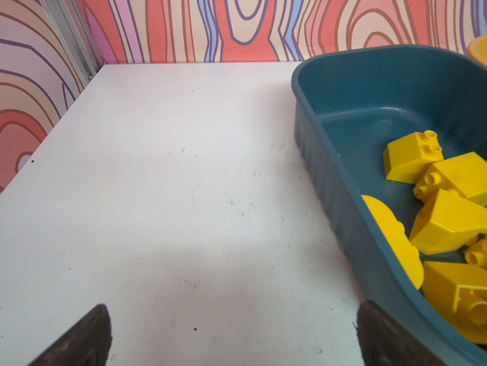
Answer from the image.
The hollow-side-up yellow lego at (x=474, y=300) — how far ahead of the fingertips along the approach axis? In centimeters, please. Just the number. 3.1
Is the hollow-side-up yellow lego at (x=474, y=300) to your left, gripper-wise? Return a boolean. False
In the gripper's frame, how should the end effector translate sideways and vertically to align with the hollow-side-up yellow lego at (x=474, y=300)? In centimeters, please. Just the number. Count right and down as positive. 13.6, 2.9
